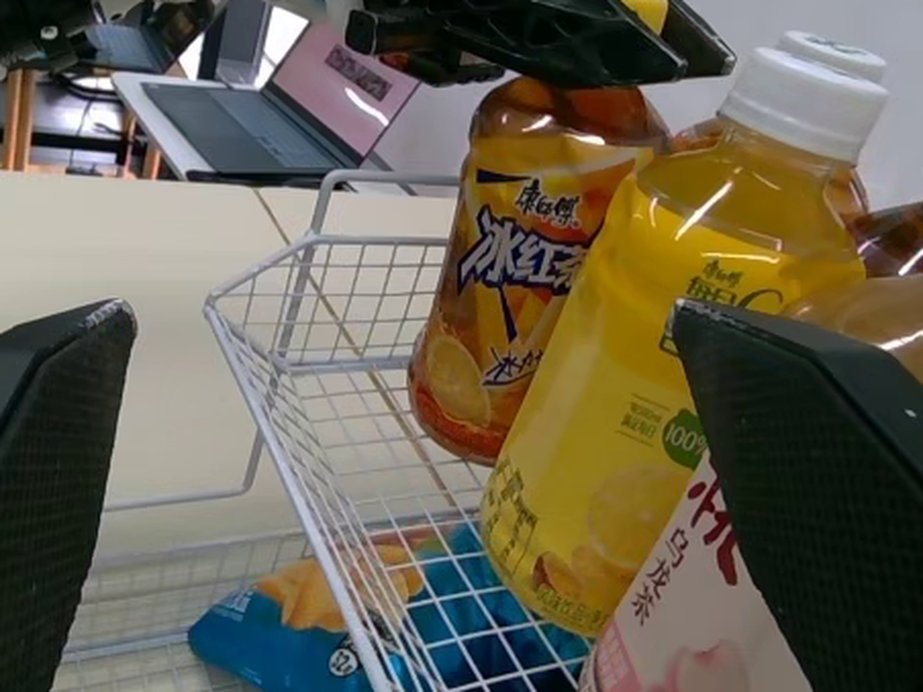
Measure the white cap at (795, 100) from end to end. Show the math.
True size ≈ 3.2 cm
Edges: (737, 79), (870, 128)
Size in the image = √((870 − 737)² + (128 − 79)²) = 142 px
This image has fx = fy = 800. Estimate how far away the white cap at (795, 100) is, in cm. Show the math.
Depth = focal length × true size ÷ size in the image = 800 × 3.2 ÷ 142 = 18.0 cm
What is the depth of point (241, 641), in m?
0.315
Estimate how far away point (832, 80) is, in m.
0.177
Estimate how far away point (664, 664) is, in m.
0.173
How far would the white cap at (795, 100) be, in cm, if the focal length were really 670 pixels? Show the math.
Depth = focal length × true size ÷ size in the image = 670 × 3.2 ÷ 142 = 15.1 cm
